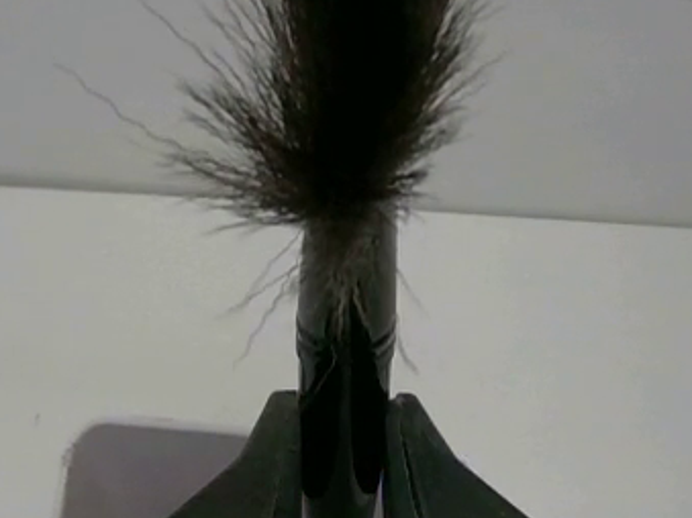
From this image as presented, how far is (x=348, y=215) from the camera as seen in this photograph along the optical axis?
0.09 meters

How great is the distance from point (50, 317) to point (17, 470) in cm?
8.1

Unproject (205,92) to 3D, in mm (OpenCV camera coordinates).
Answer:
(-67, -79, 388)

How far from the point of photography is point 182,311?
0.38 metres

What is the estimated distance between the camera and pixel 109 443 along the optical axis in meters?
0.19

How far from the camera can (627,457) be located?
1.055 ft

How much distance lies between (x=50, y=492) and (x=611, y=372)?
9.52 inches

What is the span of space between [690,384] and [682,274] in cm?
6.6

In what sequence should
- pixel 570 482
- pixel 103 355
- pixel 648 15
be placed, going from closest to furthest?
pixel 570 482 → pixel 648 15 → pixel 103 355

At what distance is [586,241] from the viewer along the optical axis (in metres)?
0.41

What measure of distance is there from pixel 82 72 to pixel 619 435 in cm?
29.5

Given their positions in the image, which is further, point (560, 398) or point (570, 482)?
point (560, 398)

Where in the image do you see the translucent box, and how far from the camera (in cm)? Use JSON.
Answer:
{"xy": [133, 486], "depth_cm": 19.8}

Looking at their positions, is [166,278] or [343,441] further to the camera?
[166,278]

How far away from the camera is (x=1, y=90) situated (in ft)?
1.32

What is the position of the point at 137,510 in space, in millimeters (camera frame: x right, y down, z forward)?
(-54, 65, 205)

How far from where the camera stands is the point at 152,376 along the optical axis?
0.35 metres

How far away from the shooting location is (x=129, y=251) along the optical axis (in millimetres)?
408
